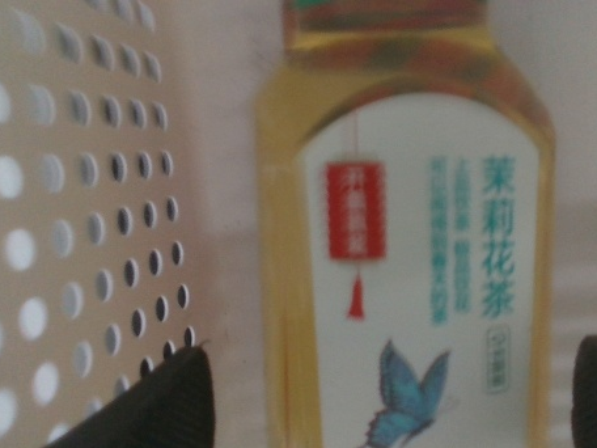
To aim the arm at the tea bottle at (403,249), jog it 0.1 in right and 0.7 in up.
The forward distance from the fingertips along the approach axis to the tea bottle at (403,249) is 1.1 in.
